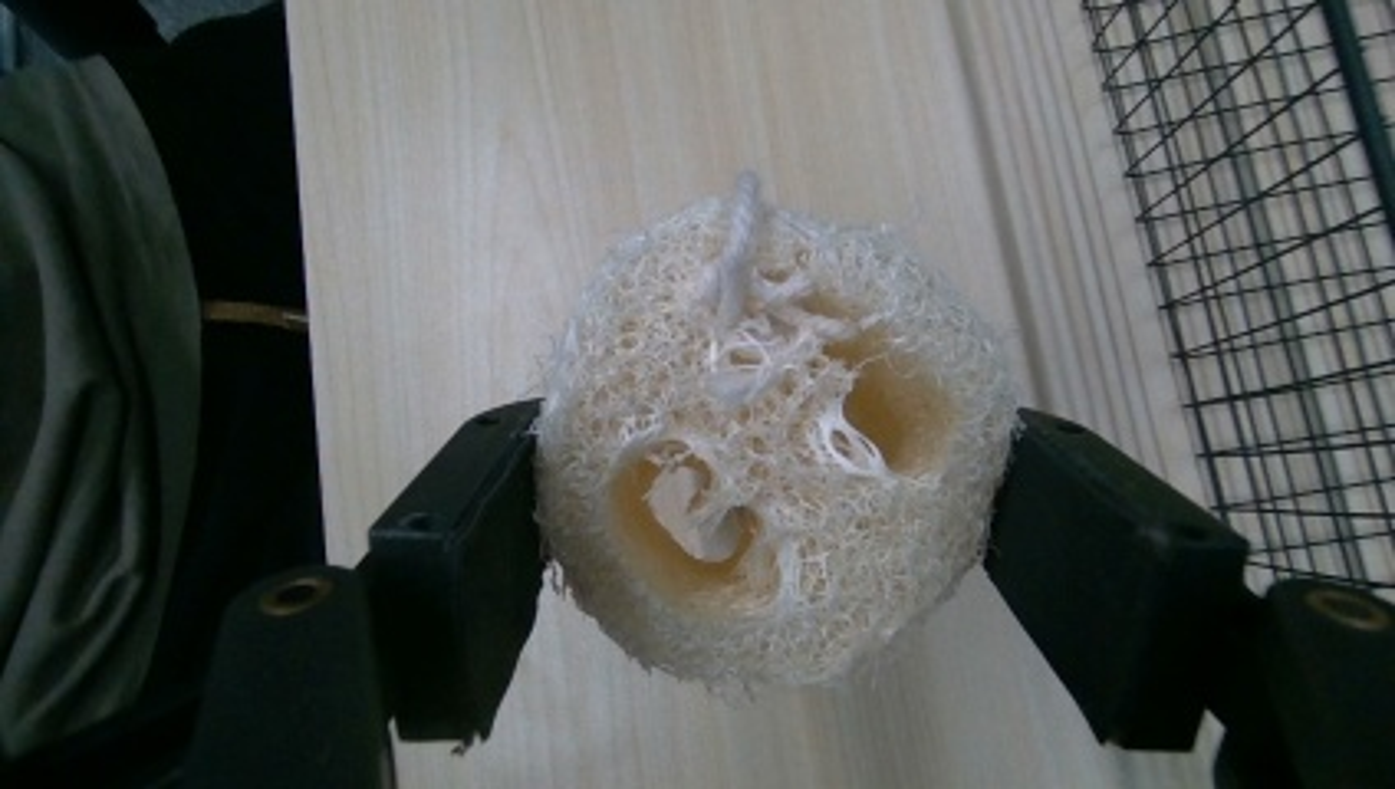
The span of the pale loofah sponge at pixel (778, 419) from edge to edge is 5 centimeters.
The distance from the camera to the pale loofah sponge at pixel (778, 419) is 7 centimeters.
